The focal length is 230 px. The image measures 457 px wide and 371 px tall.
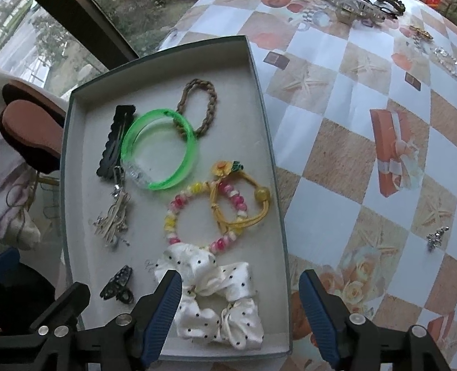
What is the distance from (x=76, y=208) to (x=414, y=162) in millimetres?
372

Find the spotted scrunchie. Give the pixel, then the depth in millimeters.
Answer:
[218,298], 175 millimeters

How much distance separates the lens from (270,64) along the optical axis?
0.223 metres

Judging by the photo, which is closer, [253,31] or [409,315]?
[409,315]

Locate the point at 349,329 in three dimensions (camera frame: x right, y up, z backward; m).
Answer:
(0.044, -0.050, -0.061)

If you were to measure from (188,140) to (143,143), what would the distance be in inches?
2.32

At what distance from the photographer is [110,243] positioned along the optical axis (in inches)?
8.02

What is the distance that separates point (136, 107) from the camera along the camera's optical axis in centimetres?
23.0

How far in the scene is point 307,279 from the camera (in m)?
0.097

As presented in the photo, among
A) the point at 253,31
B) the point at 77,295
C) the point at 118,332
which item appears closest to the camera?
the point at 118,332

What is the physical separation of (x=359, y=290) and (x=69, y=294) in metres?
0.233

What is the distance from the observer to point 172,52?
20.4cm

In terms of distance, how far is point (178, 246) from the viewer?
0.578 ft

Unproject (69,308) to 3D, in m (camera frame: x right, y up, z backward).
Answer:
(-0.096, -0.068, -0.096)

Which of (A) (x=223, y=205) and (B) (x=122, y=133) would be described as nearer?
(A) (x=223, y=205)

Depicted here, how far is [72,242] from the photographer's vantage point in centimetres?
19.8

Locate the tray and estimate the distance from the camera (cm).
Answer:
(267,142), 17.4 cm

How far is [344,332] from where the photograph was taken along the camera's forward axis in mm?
61

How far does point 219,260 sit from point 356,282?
13.0 cm
